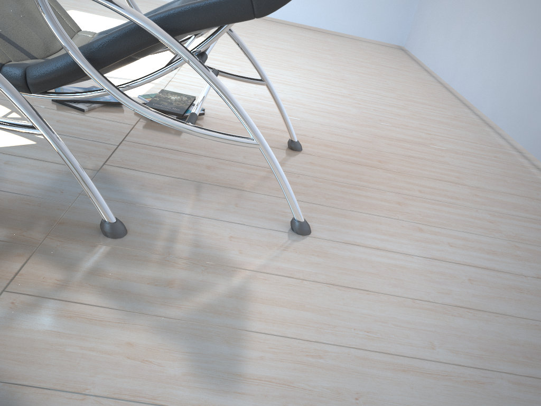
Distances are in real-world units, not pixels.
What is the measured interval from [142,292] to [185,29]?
767 mm

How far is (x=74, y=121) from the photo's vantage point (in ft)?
6.85

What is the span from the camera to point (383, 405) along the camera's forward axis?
1081mm

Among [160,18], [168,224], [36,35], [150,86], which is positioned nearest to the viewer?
[160,18]

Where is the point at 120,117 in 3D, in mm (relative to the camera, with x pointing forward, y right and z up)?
(2235, -714, 407)

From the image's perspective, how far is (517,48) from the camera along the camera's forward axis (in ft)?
11.0

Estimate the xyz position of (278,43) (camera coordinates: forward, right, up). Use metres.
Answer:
(4.71, 0.08, 1.61)

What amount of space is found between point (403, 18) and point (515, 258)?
4815mm

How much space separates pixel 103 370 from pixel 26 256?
45cm

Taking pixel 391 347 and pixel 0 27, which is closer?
pixel 391 347

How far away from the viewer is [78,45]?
6.22 feet

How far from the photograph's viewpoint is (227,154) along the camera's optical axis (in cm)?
211

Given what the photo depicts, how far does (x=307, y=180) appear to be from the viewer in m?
2.05

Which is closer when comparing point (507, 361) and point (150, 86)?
point (507, 361)

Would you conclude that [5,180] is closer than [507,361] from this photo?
No

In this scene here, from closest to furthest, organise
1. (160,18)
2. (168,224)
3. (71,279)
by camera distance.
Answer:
(71,279) < (160,18) < (168,224)

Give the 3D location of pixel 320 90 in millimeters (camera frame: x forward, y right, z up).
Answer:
(3437, 370, 828)

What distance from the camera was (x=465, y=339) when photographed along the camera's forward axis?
1.34 metres

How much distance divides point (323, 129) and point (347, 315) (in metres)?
1.55

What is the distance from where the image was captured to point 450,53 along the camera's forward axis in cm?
450

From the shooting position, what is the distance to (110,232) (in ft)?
4.61

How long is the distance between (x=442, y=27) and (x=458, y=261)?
12.7 feet

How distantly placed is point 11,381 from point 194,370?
369 mm
